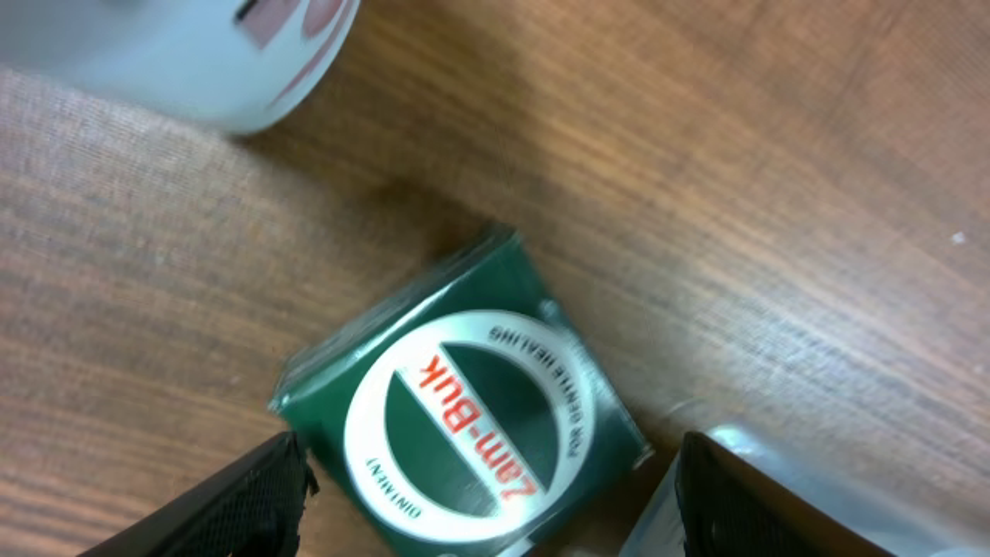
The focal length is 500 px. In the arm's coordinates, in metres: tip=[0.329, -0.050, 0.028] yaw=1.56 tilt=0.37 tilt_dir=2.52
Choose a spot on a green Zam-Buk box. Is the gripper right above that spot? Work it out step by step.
Green Zam-Buk box: pixel (452, 407)
Going straight down, the gripper lands at: (485, 443)
Error right in the image ≈ -0.007 m
Error up in the image ≈ 0.008 m
Image right, in the arm's axes = (cos(yaw), sin(yaw)) = (cos(1.56), sin(1.56)) = (0.011, 1.000)
Image up, in the arm's axes = (-sin(yaw), cos(yaw)) = (-1.000, 0.011)
Move = error right * image right + error up * image up = -0.007 * (0.011, 1.000) + 0.008 * (-1.000, 0.011) = (-0.008, -0.007) m
Goal = tip + move = (0.329, -0.050) + (-0.008, -0.007) = (0.321, -0.057) m
Distance to move = sqrt((-0.008)^2 + (-0.007)^2) = 0.011 m
Lined up (within 0.02 m)? 0.011 < 0.02, so yes
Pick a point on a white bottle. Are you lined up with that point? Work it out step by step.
White bottle: pixel (221, 75)
Going straight down, the gripper lands at: (485, 443)
Error right in the image ≈ -0.041 m
Error up in the image ≈ 0.065 m
Image right, in the arm's axes = (cos(yaw), sin(yaw)) = (cos(1.56), sin(1.56)) = (0.011, 1.000)
Image up, in the arm's axes = (-sin(yaw), cos(yaw)) = (-1.000, 0.011)
Move = error right * image right + error up * image up = -0.041 * (0.011, 1.000) + 0.065 * (-1.000, 0.011) = (-0.065, -0.040) m
Goal = tip + move = (0.329, -0.050) + (-0.065, -0.040) = (0.264, -0.090) m
Distance to move = sqrt((-0.065)^2 + (-0.040)^2) = 0.076 m
Lined up (within 0.02 m)? 0.076 >= 0.02, so no
